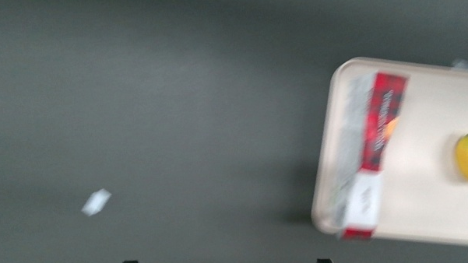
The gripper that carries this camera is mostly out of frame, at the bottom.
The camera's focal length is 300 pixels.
Prompt: Do we move right or left to line up with the tray at (420, 196)?
Response: Right

Prompt: What is the projected distance from the fingertips to the tray at (420, 196) along the approach direction? (Unit: inches)
Response: 12.5 inches

